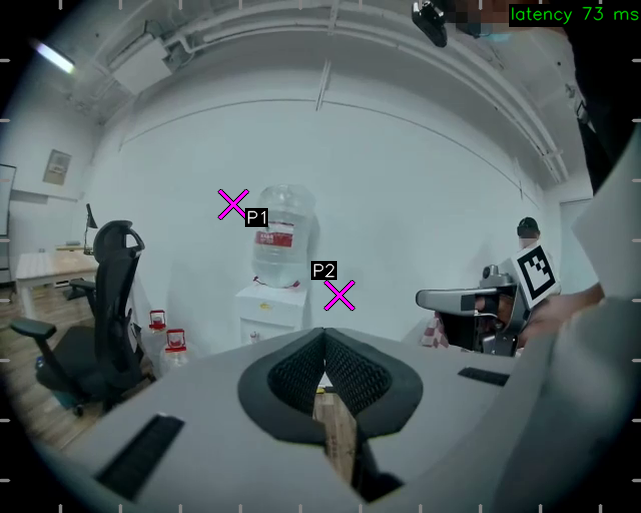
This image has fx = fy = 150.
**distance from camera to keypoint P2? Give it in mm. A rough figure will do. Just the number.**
877

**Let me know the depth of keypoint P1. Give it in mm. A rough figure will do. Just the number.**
841

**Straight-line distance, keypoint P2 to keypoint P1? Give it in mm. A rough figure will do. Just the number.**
853

